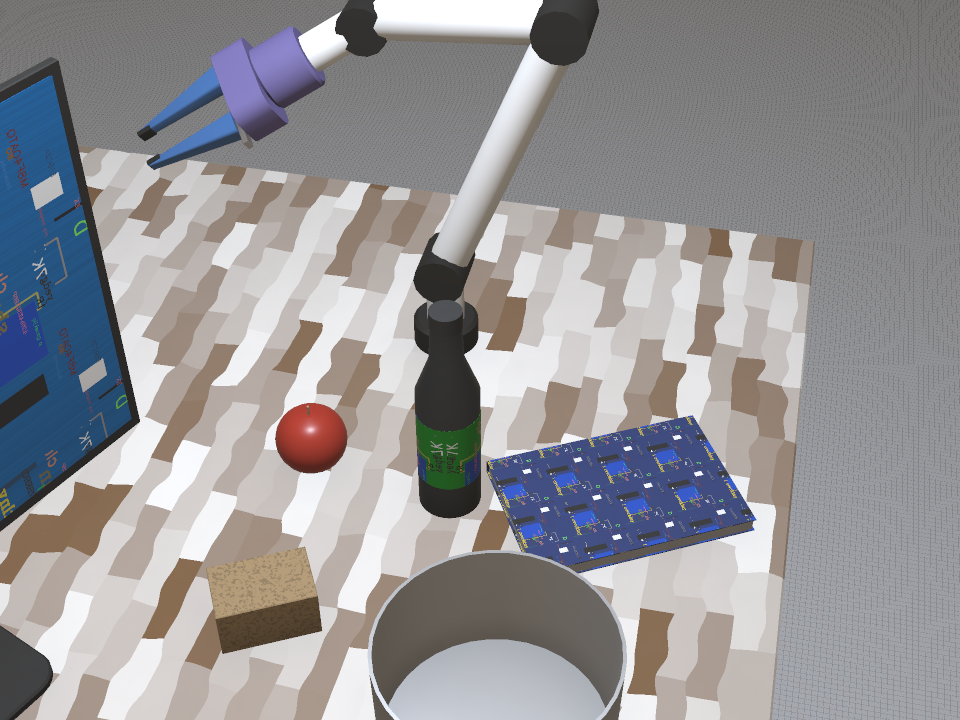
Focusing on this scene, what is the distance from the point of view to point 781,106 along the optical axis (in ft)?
10.812

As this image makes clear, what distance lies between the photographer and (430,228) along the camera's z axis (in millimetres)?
1695

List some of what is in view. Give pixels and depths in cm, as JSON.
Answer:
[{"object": "book", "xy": [619, 496], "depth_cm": 134.5}]

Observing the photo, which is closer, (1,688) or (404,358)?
(1,688)

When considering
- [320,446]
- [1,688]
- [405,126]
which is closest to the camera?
[1,688]

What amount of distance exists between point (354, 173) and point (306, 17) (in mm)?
735

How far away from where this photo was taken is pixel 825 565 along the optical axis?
225.3 centimetres

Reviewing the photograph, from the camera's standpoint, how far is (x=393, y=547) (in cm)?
131.8

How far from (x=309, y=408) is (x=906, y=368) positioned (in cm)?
156.3

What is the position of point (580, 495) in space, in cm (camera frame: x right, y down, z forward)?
(9.6, 12.9, 134.6)

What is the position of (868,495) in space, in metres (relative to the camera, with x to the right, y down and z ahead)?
(0.651, 0.227, 2.367)

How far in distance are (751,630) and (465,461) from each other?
0.297m

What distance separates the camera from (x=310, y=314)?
1.574 m

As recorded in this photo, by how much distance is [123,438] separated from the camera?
142.8cm

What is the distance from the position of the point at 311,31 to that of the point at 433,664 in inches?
25.06

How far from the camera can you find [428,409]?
125.7 cm

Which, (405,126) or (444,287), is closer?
(444,287)

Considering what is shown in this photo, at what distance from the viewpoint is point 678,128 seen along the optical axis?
10.584 feet
